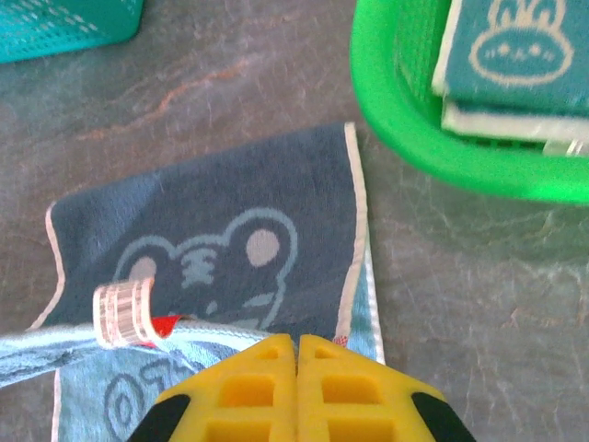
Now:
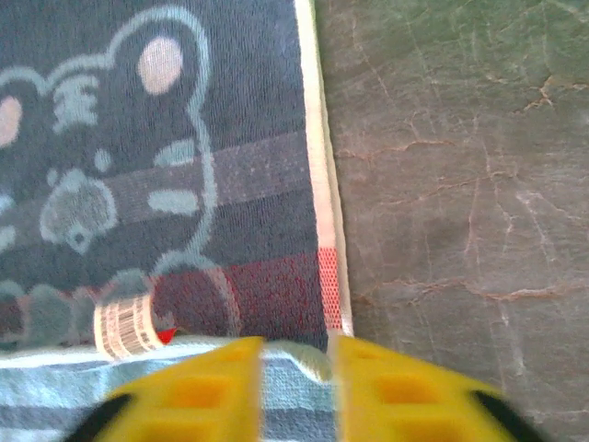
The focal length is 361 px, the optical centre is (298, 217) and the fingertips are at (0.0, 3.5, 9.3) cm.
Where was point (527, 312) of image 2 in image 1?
out of view
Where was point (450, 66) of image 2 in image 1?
[454, 290]
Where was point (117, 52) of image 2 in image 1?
[231, 235]
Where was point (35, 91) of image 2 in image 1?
[166, 255]
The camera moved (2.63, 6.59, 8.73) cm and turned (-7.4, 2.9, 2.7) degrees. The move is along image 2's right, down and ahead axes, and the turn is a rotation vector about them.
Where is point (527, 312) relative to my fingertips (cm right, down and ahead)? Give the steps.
Same point in image 1: out of view, so can't triangulate
Estimated depth ≈ 11.7 cm
Right of the camera = (x - centre x) · depth / focal length = (527 - 298) · 11.7 / 361 = 7.4 cm
Down from the camera = (y - centre y) · depth / focal length = (312 - 217) · 11.7 / 361 = 3.1 cm
Offset = (right, down, depth) - fingertips = (7.4, 3.1, 11.7) - (0.0, 3.5, 9.3) = (7.4, -0.4, 2.4) cm
Between the fingers? no
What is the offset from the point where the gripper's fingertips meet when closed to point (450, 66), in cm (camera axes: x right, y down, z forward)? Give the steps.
Same point in image 1: (454, 290)
Lens distortion: small
Corrected for the turn = (454, 290) rotated by (7.4, -2.9, -2.7) degrees = (433, 235)
Shift in y = 235 - 66 = 169 px
Pixels from centre = 235 - 217 = 18 px
Depth = (focal length · move down - pixels from centre · move ahead) / shift = (361 · 6.59 - 18 · 8.73) / 169 = (2378.99 - 157.14) / 169 = 2221.85 / 169 = 13.1 cm
Right of the camera = (x - centre x) · depth / focal length = (450 - 298) · 13.1 / 361 = 5.5 cm
Down from the camera = (y - centre y) · depth / focal length = (66 - 217) · 13.1 / 361 = -5.5 cm
Offset = (right, down, depth) - fingertips = (5.5, -5.5, 13.1) - (0.0, 3.5, 9.3) = (5.5, -9.0, 3.8) cm
Between the fingers? no
